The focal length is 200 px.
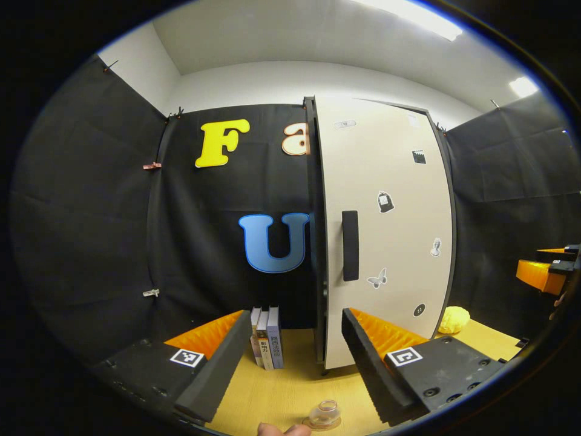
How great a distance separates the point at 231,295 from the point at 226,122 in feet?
3.485

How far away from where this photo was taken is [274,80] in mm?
1004

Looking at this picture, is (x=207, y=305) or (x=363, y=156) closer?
(x=363, y=156)

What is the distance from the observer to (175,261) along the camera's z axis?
840mm

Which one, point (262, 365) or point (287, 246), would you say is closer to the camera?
point (262, 365)

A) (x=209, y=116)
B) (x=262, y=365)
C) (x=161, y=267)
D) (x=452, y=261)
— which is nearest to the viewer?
(x=452, y=261)

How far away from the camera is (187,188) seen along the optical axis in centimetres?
88.5

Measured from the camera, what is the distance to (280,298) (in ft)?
2.842

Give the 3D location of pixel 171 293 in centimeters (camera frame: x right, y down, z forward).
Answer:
(-63.1, 45.1, 80.8)

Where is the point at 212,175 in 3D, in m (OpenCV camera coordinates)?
(-0.400, -0.247, 0.909)

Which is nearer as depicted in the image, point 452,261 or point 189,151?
point 452,261

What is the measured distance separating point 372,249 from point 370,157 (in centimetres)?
22.6

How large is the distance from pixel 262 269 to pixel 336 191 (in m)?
0.642

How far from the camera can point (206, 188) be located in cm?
90.0

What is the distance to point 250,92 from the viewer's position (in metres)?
0.984

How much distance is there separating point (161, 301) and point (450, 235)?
49.44 inches

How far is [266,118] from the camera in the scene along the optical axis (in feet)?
3.185

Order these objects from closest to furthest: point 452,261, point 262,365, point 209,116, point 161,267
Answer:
point 452,261 < point 262,365 < point 161,267 < point 209,116

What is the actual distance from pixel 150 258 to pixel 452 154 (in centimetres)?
187.4

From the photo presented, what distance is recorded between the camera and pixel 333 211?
374 mm

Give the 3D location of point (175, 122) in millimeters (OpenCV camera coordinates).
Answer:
(-718, -670, 905)

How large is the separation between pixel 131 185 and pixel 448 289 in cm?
130.4

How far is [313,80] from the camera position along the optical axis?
102.4 centimetres
